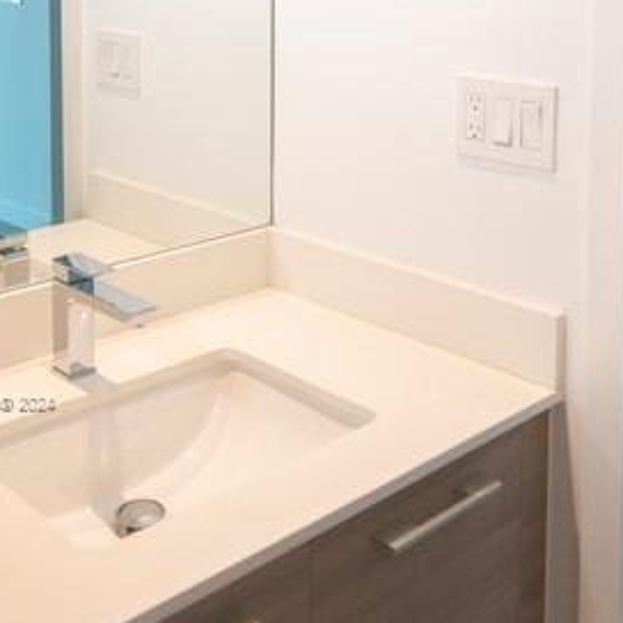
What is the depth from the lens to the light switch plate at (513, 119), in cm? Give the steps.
Edges: (457, 125), (557, 125)
True span across the line of sight ≈ 12.3 cm
Span in pixels = 557 - 457 = 100 px
Focal length ≈ 1180 px
Depth = focal length * true span / span in pixels = 1180 * 12.3 / 100 = 145.1 cm
